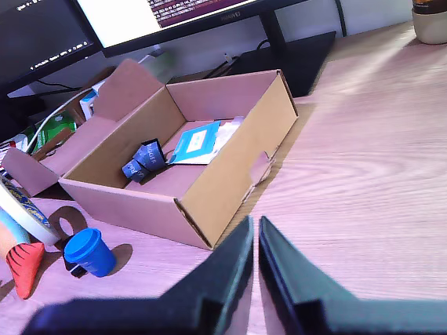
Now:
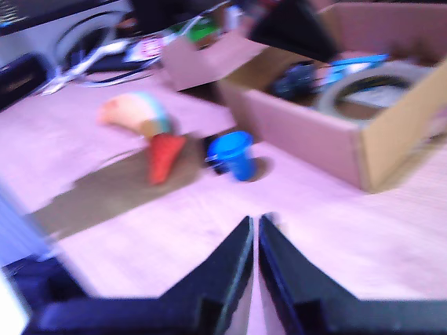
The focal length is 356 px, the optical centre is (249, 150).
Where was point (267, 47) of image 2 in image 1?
[105, 139]
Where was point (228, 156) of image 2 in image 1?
[77, 258]
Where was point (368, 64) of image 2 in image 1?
[206, 131]
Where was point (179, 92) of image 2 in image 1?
[34, 197]
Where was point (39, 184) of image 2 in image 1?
out of view
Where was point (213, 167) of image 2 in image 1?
[72, 271]
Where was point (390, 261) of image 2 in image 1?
hidden
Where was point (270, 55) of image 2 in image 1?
[111, 144]
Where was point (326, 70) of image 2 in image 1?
[172, 143]
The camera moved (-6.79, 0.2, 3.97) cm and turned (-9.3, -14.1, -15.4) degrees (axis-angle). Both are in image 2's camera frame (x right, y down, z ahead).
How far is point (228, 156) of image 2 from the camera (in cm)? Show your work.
Same point in image 1: (77, 258)
Lens distortion: small
Corrected for the turn = (77, 258) rotated by (9.3, 14.1, 15.4) degrees = (165, 159)
Shift in x = 165 - 228 = -63 px
Pixels from centre = 165 - 249 = -84 px
Depth = (focal length * move right - pixels from centre * move ahead) / shift = (356 * (-6.79) - (-84) * 3.97) / (-63) = (-2417.24 - (-333.48)) / (-63) = -2083.76 / (-63) = 33.1 cm
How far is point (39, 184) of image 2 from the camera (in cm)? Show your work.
Same point in image 1: out of view, so can't triangulate
Estimated depth: about 49.1 cm
